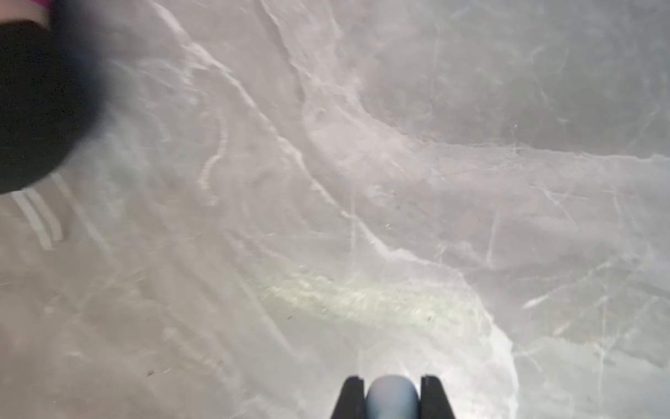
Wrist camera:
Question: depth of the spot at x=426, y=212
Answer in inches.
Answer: 6.9 inches

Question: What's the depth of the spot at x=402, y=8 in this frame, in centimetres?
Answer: 16.8 centimetres

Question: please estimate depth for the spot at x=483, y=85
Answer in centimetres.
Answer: 15.7 centimetres

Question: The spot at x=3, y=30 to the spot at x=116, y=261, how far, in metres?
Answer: 0.128 metres

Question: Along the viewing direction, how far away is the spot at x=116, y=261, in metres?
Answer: 0.260 metres

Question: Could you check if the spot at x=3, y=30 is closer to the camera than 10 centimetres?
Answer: no

